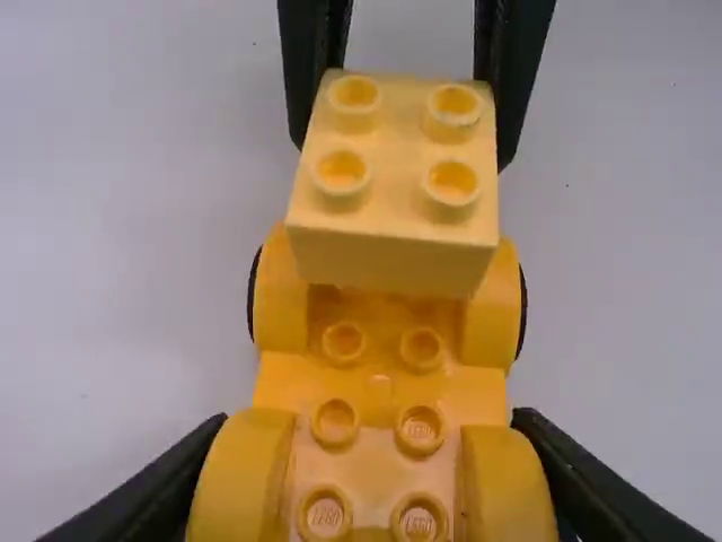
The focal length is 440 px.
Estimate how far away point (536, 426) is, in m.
0.082
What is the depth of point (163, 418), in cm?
10.6
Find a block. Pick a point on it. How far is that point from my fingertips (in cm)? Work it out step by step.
Where the fingertips would meet: pixel (372, 435), depth ≈ 9.5 cm
Block: pixel (392, 213), depth ≈ 6.7 cm
Ahead = object depth - fingertip depth = 6.7 - 9.5 = -2.8 cm
Right of the fingertips ≈ 0.3 cm
Down from the fingertips ≈ -4.4 cm
Total distance = √(ahead² + right² + down²) = √((-2.8)² + 0.3² + (-4.4)²) = 5.2 cm
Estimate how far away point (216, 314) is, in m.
0.123
